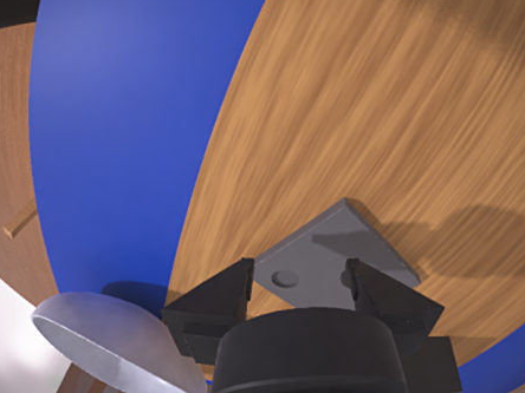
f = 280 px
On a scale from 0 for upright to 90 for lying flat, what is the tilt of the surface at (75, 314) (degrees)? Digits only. 11
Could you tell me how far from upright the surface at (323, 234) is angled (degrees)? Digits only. 90
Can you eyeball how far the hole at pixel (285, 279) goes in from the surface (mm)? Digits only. 4
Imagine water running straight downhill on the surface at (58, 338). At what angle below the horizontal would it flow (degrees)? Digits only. 80
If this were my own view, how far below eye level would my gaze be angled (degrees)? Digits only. 55
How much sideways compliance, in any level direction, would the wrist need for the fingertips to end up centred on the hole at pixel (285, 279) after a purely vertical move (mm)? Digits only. 51
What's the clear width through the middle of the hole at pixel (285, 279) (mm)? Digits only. 21
